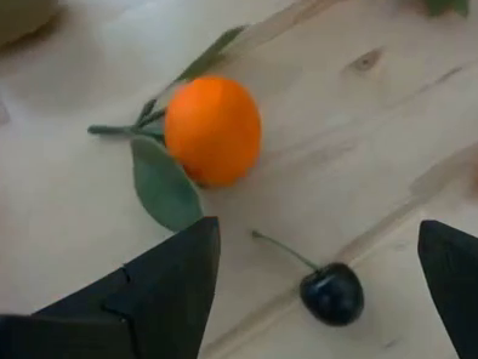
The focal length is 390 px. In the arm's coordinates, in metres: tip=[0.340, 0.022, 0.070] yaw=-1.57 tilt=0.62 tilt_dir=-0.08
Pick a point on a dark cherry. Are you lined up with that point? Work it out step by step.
Dark cherry: at (331, 294)
Spot straight below the gripper: (300, 249)
Offset right in the image: about 0.010 m
Offset up in the image: about -0.018 m
Image right, in the arm's axes = (cos(yaw), sin(yaw)) = (cos(-1.57), sin(-1.57)) = (0.001, -1.000)
Image up, in the arm's axes = (-sin(yaw), cos(yaw)) = (1.000, 0.001)
Move = offset right * image right + offset up * image up = 0.010 * (0.001, -1.000) + (-0.018) * (1.000, 0.001) = (-0.018, -0.010) m
Target = tip + move = (0.340, 0.022) + (-0.018, -0.010) = (0.322, 0.012) m
Distance to move = sqrt((-0.018)^2 + (-0.010)^2) = 0.021 m
Lined up (within 0.02 m)? 0.021 >= 0.02, so no
